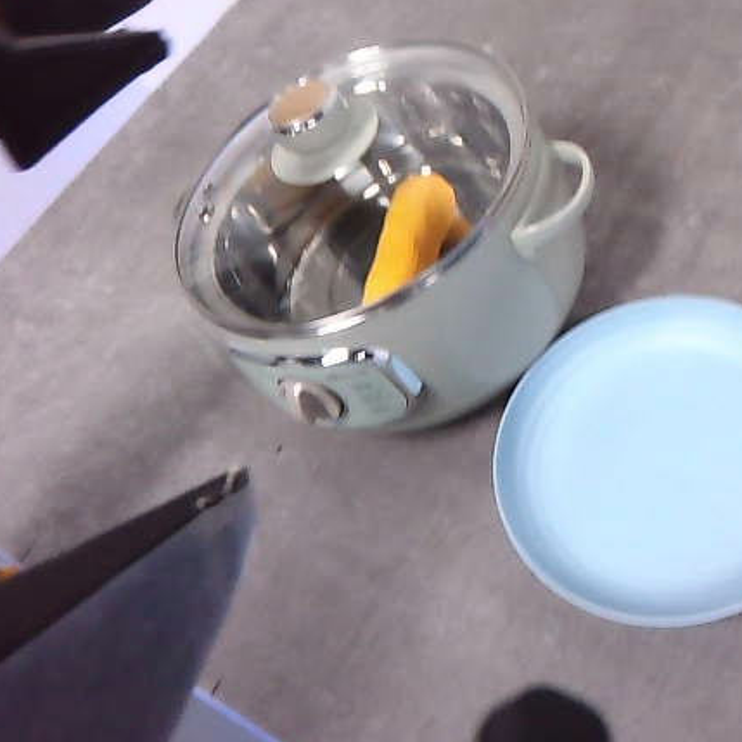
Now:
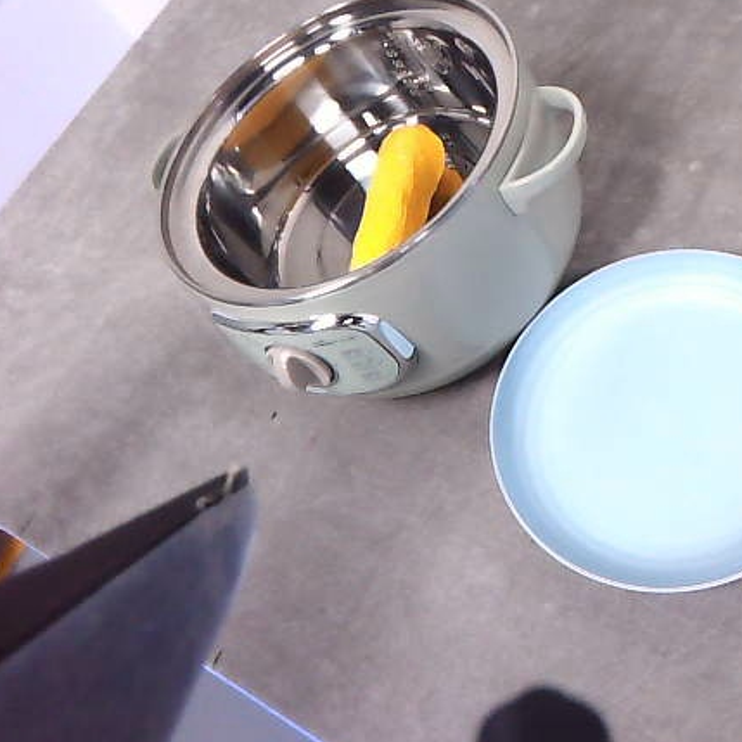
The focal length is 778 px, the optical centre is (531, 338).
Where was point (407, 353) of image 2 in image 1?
[415, 389]
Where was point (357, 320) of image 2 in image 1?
[368, 356]
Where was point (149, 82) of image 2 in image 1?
[168, 128]
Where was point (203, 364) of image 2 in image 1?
[210, 398]
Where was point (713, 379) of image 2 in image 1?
[710, 421]
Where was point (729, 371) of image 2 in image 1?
[725, 413]
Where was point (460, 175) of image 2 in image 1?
[469, 222]
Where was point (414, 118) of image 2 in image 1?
[428, 168]
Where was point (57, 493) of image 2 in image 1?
[59, 522]
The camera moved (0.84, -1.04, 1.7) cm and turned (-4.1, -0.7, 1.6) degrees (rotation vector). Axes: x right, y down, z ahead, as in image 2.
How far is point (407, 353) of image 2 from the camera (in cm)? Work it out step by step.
In image 1: (415, 389)
Lens distortion: small
With the camera's turn undone = (415, 389) rotated by (4.1, 0.7, -1.6) degrees = (426, 336)
Disparity in x = 426 - 407 = 19 px
Pixels from centre = 426 - 531 = -105 px
Depth = (focal length × move right - pixels from centre × move ahead) / disparity = (778 × 0.84 - (-105) × 1.7) / 19 = (653.52 - (-178.5)) / 19 = 832.02 / 19 = 43.8 cm
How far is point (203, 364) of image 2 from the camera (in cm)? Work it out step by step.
In image 1: (210, 398)
Lens distortion: small
With the camera's turn undone = (210, 398) rotated by (4.1, 0.7, -1.6) degrees = (223, 351)
Disparity in x = 223 - 203 = 20 px
Pixels from centre = 223 - 531 = -308 px
Depth = (focal length × move right - pixels from centre × move ahead) / disparity = (778 × 0.84 - (-308) × 1.7) / 20 = (653.52 - (-523.6)) / 20 = 1177.12 / 20 = 58.9 cm
